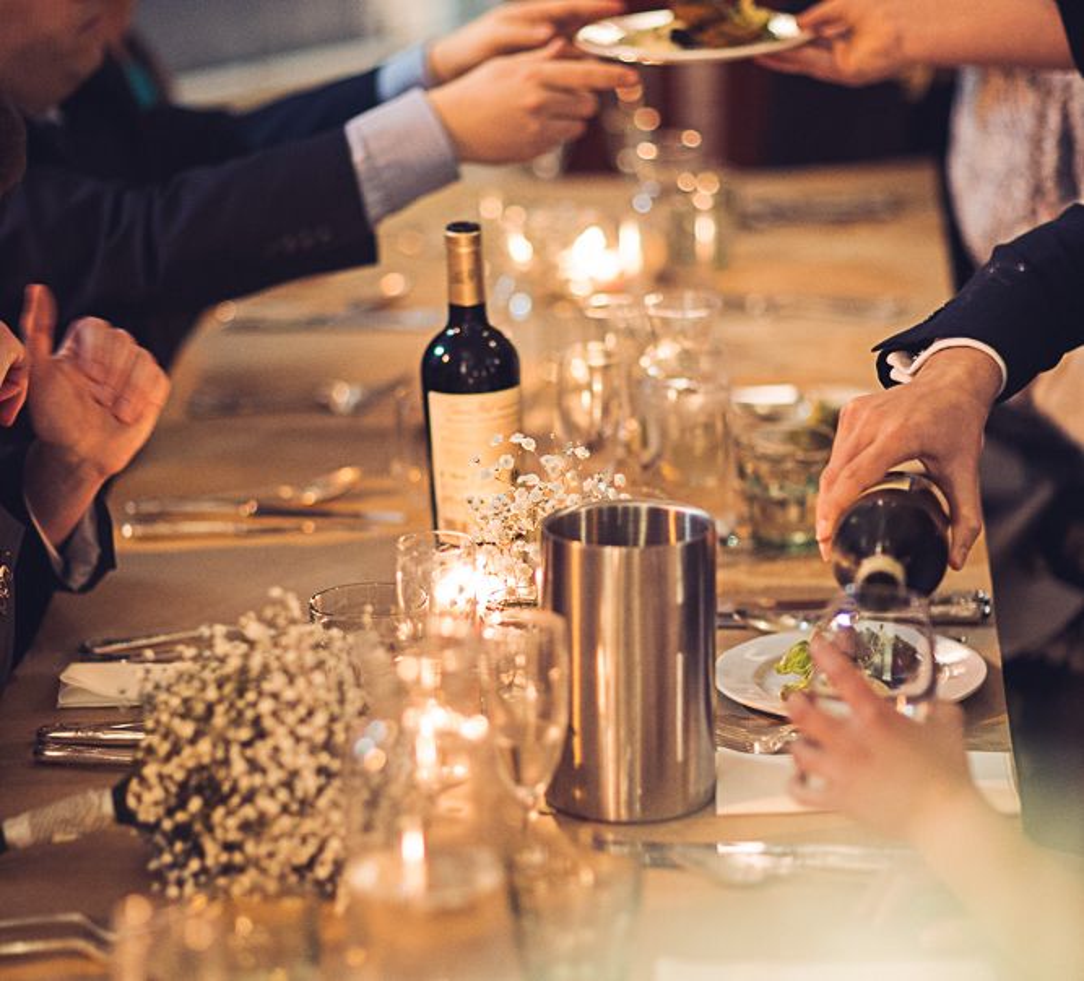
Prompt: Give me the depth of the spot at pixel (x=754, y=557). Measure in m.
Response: 2.10

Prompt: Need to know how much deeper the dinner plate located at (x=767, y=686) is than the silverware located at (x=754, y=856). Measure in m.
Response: 0.24

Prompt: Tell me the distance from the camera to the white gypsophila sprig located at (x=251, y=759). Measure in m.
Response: 1.49

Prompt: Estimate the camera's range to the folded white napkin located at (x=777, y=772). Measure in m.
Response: 1.65

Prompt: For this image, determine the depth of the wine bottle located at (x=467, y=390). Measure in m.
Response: 1.97

